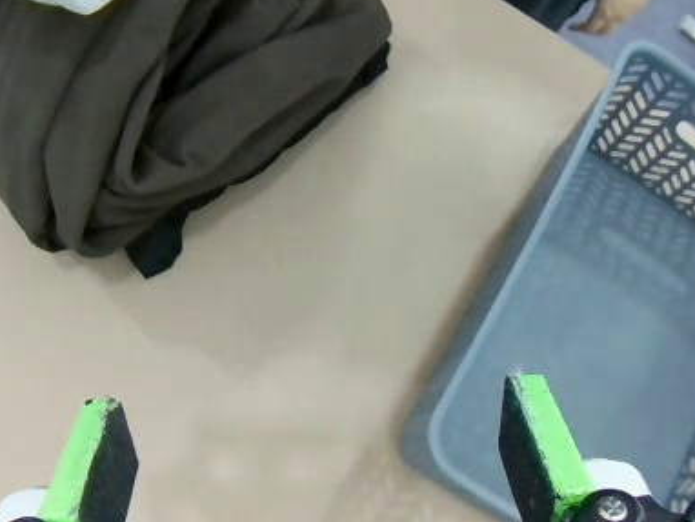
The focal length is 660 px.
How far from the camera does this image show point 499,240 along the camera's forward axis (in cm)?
47.3

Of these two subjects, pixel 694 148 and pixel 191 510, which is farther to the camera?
pixel 694 148

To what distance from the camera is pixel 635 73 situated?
410 millimetres

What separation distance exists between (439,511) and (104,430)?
336mm

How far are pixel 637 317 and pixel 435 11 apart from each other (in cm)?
29.6

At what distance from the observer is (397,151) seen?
1.578ft

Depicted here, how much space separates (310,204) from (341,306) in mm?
75

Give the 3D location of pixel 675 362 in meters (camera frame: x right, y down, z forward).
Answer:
(0.250, 0.079, 0.461)

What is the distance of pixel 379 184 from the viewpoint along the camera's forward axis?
1.547 ft

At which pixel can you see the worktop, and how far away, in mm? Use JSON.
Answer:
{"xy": [308, 273], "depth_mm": 445}

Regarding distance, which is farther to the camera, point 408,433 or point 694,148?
point 694,148

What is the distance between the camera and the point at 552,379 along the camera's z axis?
443 millimetres

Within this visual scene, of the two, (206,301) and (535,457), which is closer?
(535,457)

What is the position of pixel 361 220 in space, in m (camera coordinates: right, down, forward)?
(0.009, -0.028, 0.462)

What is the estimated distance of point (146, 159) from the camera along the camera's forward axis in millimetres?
328

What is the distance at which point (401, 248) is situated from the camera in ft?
1.508

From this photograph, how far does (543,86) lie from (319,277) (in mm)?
249

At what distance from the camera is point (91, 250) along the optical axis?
36.8cm
